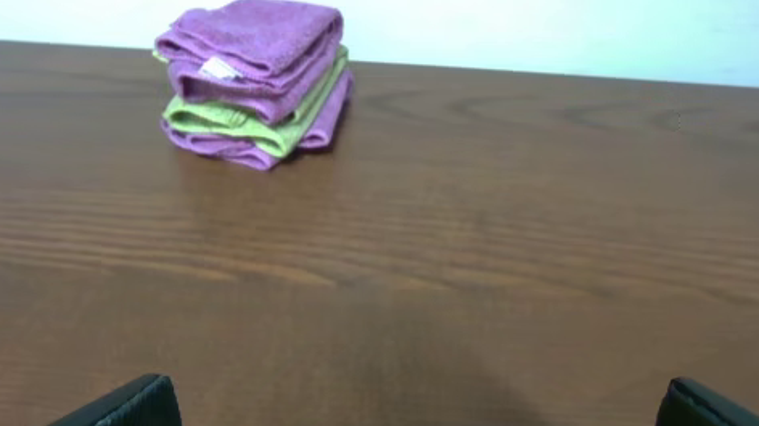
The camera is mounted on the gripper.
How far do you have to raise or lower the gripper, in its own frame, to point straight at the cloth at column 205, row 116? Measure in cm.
3.2 down
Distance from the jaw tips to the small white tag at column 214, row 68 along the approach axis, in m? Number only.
0.307
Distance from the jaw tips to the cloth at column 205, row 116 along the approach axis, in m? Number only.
0.320
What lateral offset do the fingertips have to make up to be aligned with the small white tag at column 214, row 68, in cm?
14.1 to the left
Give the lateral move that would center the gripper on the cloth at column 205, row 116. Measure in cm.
15.9 to the left
